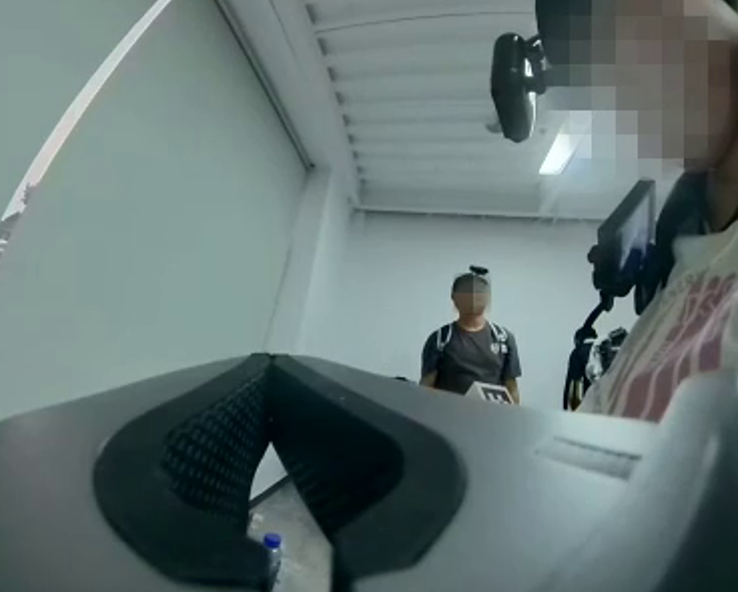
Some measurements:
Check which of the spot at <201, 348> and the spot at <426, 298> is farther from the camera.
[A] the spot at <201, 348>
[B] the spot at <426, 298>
B
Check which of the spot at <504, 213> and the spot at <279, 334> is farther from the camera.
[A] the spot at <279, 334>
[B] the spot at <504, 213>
B
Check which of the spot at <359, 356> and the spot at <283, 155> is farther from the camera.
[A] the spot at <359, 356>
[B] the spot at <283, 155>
A
